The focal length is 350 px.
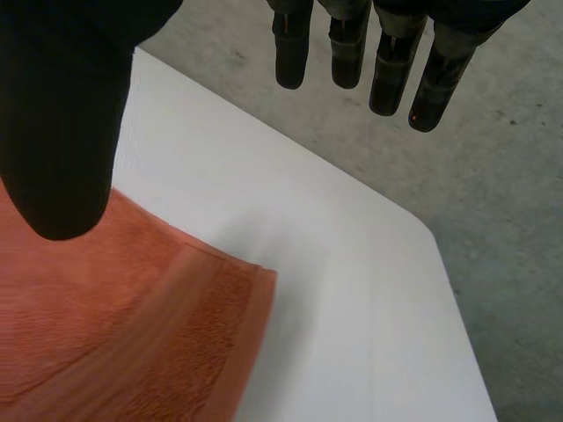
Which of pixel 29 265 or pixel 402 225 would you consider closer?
pixel 29 265

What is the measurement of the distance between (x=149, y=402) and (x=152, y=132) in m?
0.29

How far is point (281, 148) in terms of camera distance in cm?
55.4

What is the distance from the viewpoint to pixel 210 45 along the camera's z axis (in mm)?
590

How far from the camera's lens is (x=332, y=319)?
28.4cm

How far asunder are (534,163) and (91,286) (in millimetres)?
631

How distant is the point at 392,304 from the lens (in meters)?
0.35

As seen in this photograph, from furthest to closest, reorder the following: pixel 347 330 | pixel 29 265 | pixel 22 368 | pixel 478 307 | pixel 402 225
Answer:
pixel 478 307 → pixel 402 225 → pixel 347 330 → pixel 29 265 → pixel 22 368

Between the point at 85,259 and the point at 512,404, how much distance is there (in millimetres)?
913

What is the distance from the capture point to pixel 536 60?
1.615 ft

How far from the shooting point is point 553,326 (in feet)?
2.13

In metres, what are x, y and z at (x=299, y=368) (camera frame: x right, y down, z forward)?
(0.014, 0.107, 0.230)

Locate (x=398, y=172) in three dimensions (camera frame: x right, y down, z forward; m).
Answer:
(0.208, -0.062, 0.602)

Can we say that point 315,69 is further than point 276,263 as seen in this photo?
Yes

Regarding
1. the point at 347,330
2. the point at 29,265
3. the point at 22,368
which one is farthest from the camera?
the point at 347,330

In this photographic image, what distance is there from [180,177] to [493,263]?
1.913 ft

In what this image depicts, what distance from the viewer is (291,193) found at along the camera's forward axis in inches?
16.89

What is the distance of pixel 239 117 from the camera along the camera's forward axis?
1.894ft

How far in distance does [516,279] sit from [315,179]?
43.7 centimetres

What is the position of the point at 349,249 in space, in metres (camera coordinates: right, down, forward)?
(0.080, 0.046, 0.391)

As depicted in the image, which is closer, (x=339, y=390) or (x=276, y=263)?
(x=339, y=390)

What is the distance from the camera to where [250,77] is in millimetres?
597

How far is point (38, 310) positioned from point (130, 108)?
29.3 cm
